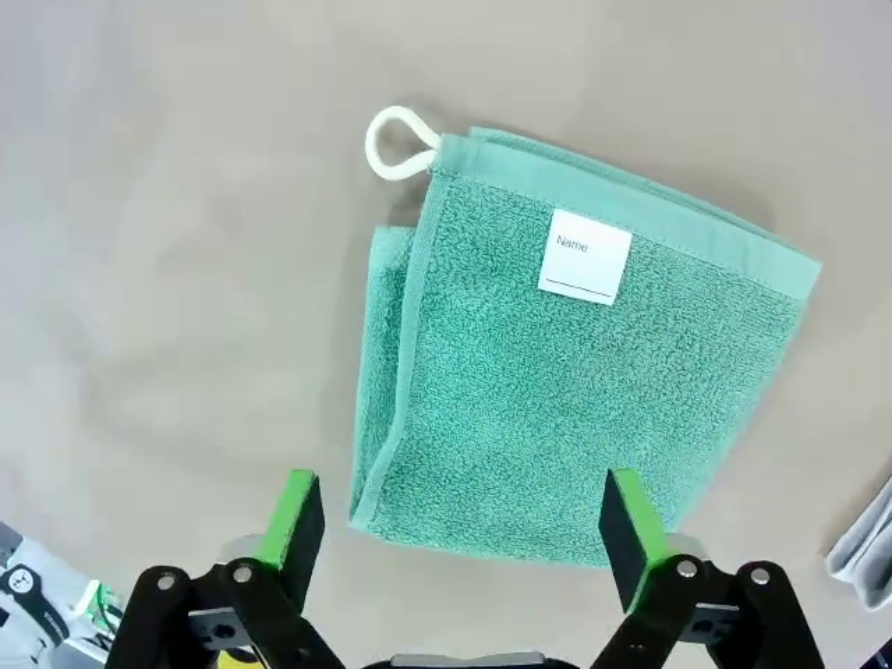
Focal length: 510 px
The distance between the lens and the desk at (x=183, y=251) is 223 mm.
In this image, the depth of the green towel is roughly 206 mm.
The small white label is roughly 32 mm across.
